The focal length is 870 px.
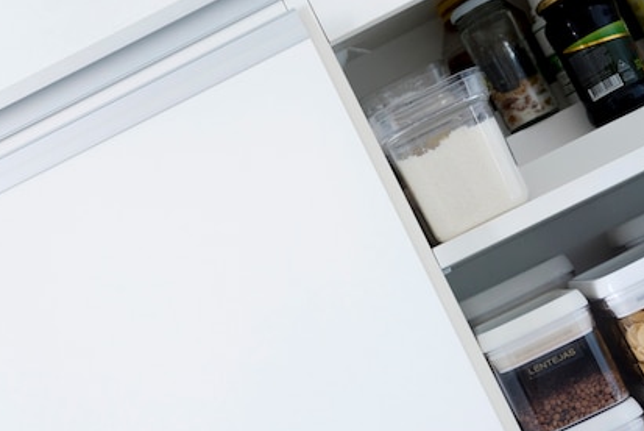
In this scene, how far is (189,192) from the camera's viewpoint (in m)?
0.83

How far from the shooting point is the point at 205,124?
0.84 meters

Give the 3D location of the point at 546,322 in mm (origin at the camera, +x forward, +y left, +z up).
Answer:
(861, -224, -107)

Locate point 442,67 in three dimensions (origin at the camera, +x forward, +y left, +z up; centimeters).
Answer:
(107, -15, 18)

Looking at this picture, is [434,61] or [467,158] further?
[434,61]

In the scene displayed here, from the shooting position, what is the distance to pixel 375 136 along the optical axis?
82 centimetres

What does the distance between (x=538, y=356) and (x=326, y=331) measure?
8.7 inches

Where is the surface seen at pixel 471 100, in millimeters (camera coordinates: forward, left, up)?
(854, -147, 112)

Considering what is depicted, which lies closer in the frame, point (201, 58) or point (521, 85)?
point (201, 58)

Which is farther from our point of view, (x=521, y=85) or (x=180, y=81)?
(x=521, y=85)

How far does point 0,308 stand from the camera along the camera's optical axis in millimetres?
836

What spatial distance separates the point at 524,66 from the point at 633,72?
0.42 feet

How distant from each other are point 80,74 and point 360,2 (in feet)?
0.97

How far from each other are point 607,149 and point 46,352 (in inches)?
26.3

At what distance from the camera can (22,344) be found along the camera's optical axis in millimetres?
834

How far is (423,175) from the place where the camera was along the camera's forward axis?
0.87 m

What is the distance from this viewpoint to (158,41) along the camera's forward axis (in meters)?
0.89

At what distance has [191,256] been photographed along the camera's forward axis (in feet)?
2.71

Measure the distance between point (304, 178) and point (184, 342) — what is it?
194mm

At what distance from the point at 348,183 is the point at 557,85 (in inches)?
16.0

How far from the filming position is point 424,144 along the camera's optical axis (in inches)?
34.2
